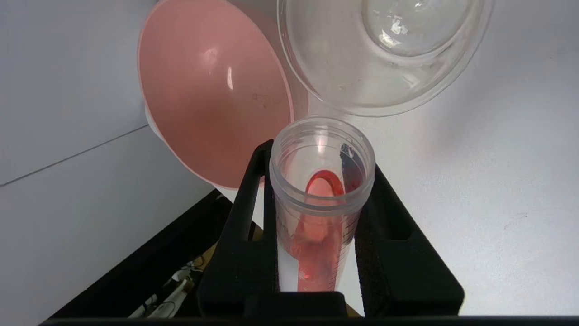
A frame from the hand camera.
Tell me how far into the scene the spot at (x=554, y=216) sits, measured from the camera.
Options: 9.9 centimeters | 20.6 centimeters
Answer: 20.6 centimeters
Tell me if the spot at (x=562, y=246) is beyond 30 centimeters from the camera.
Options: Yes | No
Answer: No
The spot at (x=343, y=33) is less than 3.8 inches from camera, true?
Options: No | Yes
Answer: No
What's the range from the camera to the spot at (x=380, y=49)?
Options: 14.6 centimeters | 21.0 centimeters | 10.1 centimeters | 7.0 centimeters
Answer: 21.0 centimeters
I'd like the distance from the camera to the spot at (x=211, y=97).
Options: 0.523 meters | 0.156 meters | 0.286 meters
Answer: 0.286 meters
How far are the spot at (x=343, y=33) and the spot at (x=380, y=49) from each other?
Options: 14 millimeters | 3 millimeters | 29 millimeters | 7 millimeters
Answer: 29 millimeters
